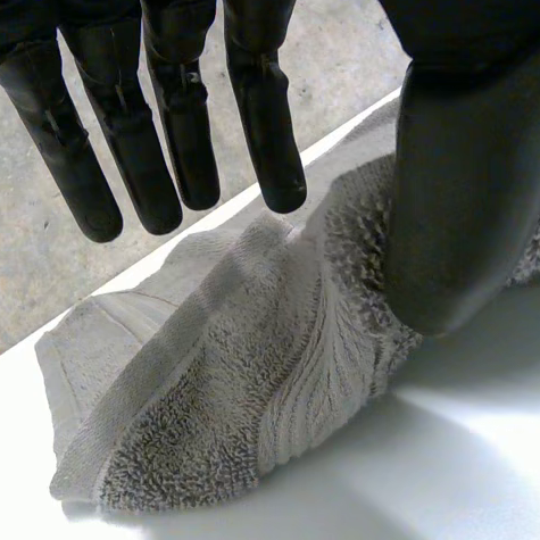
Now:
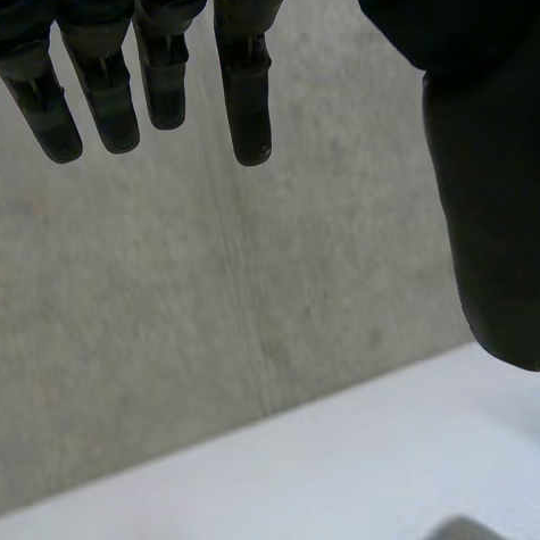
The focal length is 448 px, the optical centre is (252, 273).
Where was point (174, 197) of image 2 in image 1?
out of view
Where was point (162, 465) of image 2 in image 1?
[116, 281]
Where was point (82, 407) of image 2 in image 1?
out of view
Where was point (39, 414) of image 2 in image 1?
out of view
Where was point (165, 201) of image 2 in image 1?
out of view
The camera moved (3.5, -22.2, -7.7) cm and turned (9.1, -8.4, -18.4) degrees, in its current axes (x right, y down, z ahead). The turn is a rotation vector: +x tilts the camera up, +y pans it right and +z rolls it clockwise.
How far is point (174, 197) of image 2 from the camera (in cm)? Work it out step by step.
Same point in image 1: out of view, so can't triangulate
Depth ≈ 64.9 cm
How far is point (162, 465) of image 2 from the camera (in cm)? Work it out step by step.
Same point in image 1: (116, 281)
Lens distortion: small
Corrected for the turn = (116, 281) rotated by (-9.1, 8.4, 18.4) degrees = (176, 318)
Shift in y = 318 − 465 = -147 px
Pixels from centre = 318 − 273 = 45 px
Depth = (focal length × move down − pixels from centre × move ahead) / shift = (448 × (-22.2) − 45 × (-7.7)) / (-147) = (-9945.6 − (-346.5)) / (-147) = -9599.1 / (-147) = 65.3 cm
